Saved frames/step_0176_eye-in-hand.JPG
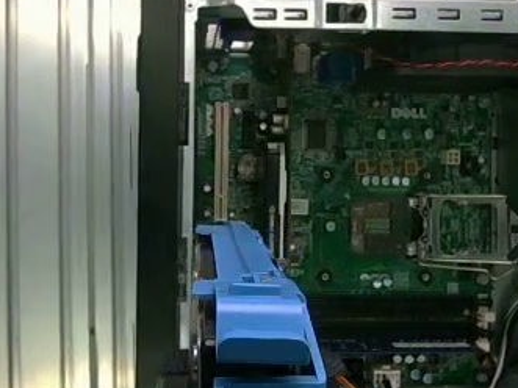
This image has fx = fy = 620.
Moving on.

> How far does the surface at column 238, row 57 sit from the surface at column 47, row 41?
14.6 cm.
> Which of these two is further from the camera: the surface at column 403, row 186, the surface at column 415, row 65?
The surface at column 403, row 186.
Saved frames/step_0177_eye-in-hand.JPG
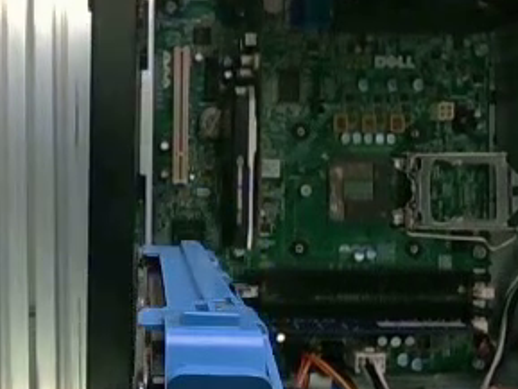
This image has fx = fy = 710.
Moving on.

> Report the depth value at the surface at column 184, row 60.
43.5 cm.
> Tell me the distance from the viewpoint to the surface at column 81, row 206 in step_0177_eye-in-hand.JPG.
46.1 cm.
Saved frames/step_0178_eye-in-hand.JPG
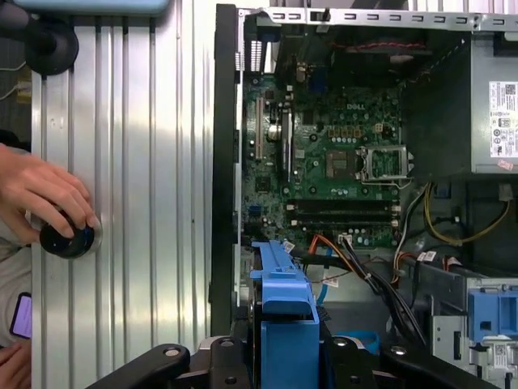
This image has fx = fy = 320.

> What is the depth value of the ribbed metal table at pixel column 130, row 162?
47.1 cm.
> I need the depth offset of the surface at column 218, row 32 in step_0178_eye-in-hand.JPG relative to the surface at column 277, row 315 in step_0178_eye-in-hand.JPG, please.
18.0 cm.
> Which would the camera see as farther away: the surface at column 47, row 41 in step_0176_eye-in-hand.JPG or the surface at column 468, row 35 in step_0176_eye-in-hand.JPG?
The surface at column 47, row 41 in step_0176_eye-in-hand.JPG.
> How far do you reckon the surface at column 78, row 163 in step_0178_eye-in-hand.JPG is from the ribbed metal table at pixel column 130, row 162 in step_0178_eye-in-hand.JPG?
7.6 cm.
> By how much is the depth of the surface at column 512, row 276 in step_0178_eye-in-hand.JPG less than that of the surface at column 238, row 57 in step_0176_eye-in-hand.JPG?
13.0 cm.
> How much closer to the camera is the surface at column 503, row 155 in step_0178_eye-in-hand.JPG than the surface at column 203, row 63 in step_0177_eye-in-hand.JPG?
12.9 cm.
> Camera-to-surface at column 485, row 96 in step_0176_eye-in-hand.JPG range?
47.3 cm.
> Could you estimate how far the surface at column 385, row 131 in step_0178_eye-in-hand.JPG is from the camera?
45.6 cm.
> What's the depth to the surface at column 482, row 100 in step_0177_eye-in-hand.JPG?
48.3 cm.
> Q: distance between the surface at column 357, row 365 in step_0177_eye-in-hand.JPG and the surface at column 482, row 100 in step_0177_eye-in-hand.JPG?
18.7 cm.
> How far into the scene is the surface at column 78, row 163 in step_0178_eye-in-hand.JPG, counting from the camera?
46.9 cm.
